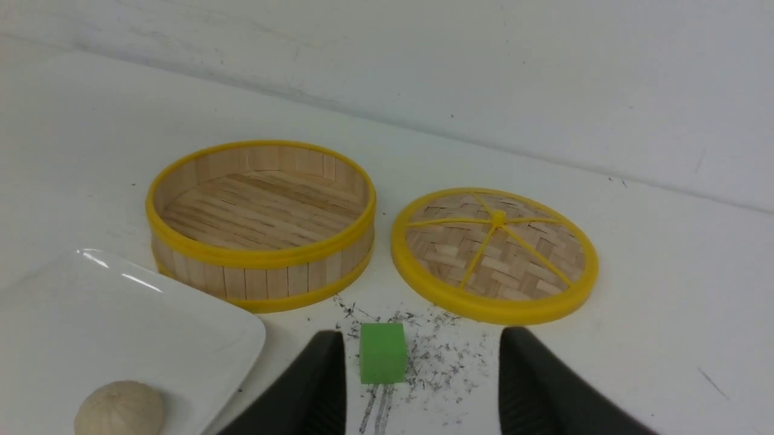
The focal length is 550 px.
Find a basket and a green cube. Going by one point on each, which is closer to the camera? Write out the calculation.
Basket: pixel (262, 204), depth ≈ 59.8 cm
Green cube: pixel (383, 340), depth ≈ 43.9 cm
Depths: 43.9 < 59.8
Closer: green cube
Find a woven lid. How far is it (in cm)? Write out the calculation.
Position in the image: (493, 255)
Edge pixels: (393, 229), (593, 282)
Apparent span = √((593 − 393)² + (282 − 229)²) = 207 px
Physical span ≈ 21.2 cm
Depth = focal length × physical span / apparent span = 550 × 21.2 / 207 = 56.3 cm
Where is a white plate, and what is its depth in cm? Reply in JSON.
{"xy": [106, 324], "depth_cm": 46.7}
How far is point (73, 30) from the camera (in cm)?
100.9
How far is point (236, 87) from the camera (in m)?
0.931
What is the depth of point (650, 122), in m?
0.715
